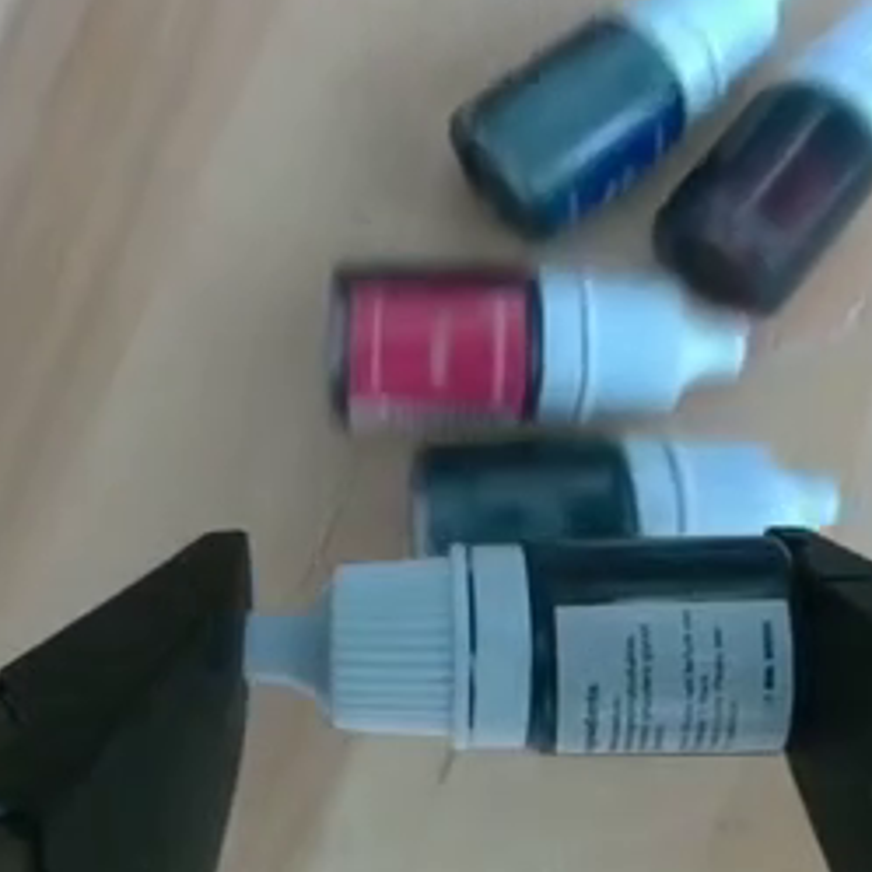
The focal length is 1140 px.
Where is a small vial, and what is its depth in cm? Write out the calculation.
Pixel: (548, 646)
Edge pixels: (246, 644), (793, 644)
Size in pixels = 793 - 246 = 547 px
Real size ≈ 4.5 cm
Depth = focal length × real size / size in pixels = 1140 × 4.5 / 547 = 9.4 cm
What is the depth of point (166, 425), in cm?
14.0
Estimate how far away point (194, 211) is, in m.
0.146
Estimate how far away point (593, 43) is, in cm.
13.4
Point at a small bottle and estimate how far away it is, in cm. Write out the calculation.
Pixel: (579, 120)
Edge pixels: (596, 19), (680, 135)
Size in pixels = √((680 - 596)² + (135 - 19)²) = 143 px
Real size ≈ 1.7 cm
Depth = focal length × real size / size in pixels = 1140 × 1.7 / 143 = 13.6 cm
